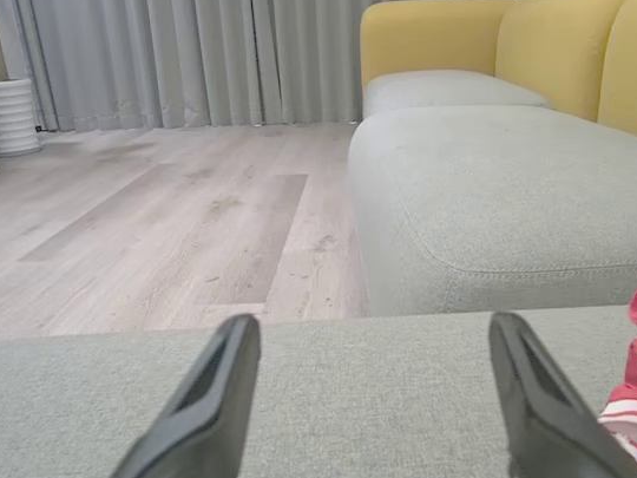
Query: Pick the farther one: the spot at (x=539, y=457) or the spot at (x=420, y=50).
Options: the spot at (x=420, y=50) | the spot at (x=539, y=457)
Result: the spot at (x=420, y=50)
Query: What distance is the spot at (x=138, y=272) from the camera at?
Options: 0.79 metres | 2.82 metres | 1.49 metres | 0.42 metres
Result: 1.49 metres
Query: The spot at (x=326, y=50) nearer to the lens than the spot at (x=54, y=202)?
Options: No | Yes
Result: No
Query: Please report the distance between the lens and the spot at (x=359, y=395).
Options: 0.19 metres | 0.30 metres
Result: 0.30 metres
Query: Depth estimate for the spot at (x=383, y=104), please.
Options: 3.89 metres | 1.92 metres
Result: 1.92 metres
